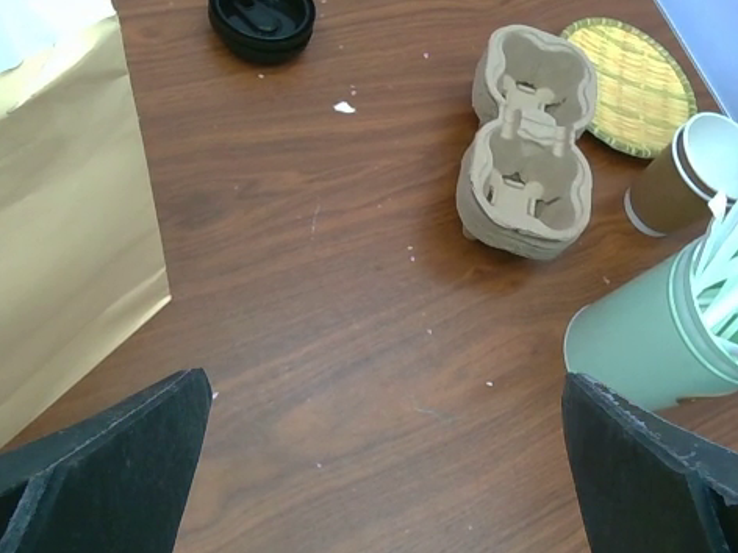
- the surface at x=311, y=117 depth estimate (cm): 54.3
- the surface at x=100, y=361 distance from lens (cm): 42.6
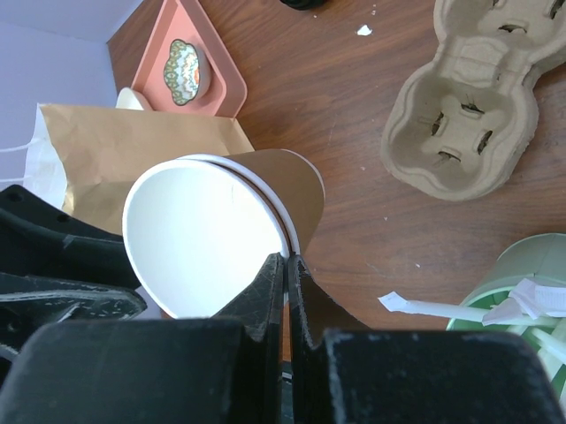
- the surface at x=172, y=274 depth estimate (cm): 17.8
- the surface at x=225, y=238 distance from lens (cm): 18.8
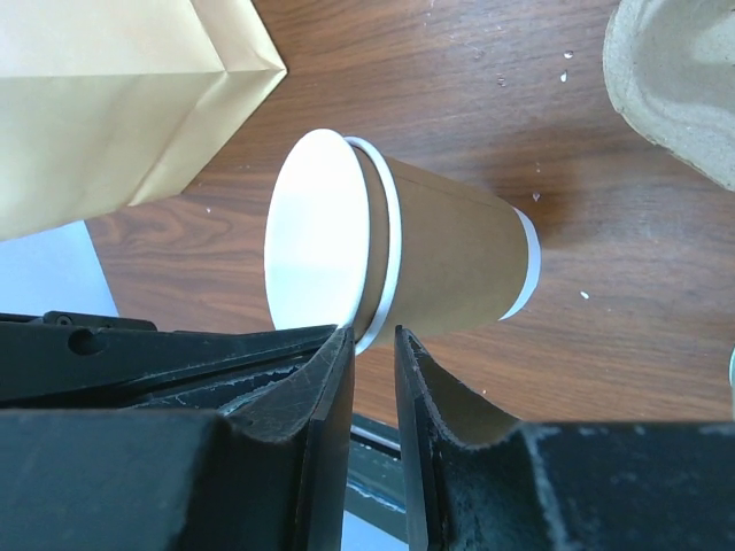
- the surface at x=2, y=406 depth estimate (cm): 10.9
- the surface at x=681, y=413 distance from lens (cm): 26.0
